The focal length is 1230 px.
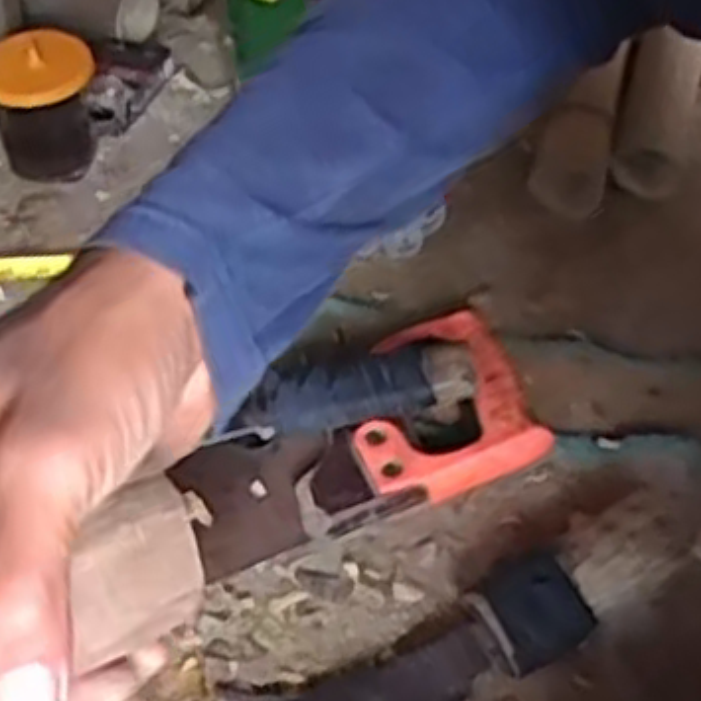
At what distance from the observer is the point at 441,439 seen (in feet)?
2.362

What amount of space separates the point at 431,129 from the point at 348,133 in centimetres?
3.1

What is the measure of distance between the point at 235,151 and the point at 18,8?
67.6 cm

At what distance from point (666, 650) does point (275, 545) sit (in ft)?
0.684

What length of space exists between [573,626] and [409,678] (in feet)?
0.272

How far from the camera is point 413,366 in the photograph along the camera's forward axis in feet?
2.248

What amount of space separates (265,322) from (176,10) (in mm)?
689

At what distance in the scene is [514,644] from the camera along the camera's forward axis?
1.959ft

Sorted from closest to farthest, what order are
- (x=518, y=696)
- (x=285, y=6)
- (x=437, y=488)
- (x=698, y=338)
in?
(x=518, y=696)
(x=437, y=488)
(x=698, y=338)
(x=285, y=6)

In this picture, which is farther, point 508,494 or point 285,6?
point 285,6

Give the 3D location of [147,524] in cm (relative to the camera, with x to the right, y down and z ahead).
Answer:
(-5.2, 4.4, 31.8)

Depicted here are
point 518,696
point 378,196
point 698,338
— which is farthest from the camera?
point 698,338

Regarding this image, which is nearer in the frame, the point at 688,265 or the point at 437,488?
the point at 437,488

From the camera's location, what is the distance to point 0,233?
85.2cm

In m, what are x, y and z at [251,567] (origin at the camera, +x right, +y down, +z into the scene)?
(-0.052, 0.114, 0.657)

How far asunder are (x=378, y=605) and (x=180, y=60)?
50.7cm

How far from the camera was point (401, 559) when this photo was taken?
2.179ft

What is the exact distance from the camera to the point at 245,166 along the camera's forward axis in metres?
0.342

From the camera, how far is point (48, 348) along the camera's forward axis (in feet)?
0.995

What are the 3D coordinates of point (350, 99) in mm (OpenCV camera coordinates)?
(0, -74, 357)

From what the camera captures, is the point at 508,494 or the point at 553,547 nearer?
the point at 553,547

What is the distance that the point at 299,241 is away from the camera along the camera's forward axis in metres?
0.356

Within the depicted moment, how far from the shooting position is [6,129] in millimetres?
851
